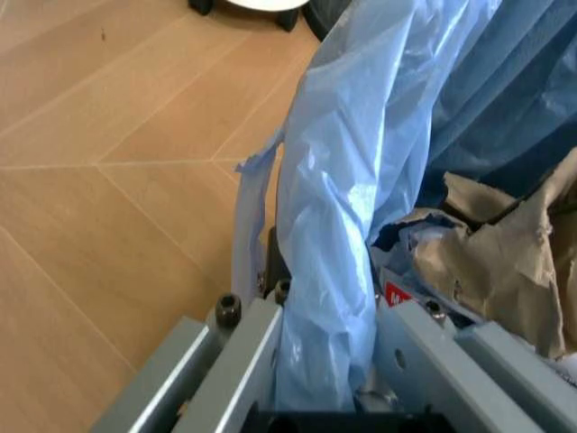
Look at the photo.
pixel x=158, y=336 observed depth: 0.40 m.
